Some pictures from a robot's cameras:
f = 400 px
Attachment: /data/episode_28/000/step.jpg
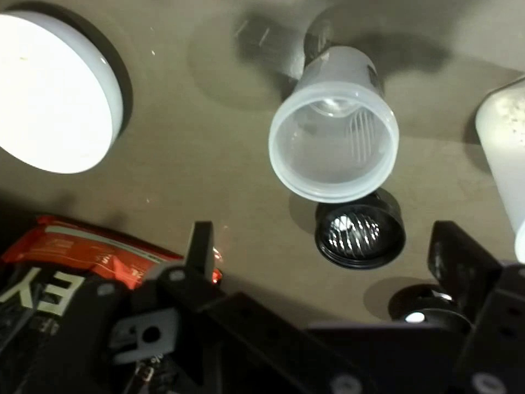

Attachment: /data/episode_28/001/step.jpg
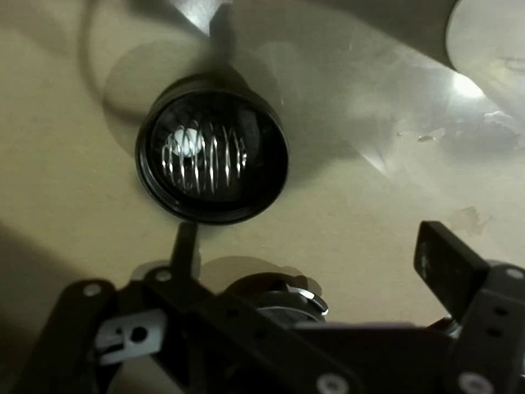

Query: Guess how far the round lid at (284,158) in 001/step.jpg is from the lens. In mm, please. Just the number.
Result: 246
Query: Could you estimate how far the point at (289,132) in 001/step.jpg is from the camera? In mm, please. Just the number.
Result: 288
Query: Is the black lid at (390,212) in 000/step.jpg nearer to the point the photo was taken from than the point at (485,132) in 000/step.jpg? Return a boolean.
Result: false
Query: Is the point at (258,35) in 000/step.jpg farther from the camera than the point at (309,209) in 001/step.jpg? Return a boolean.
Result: true
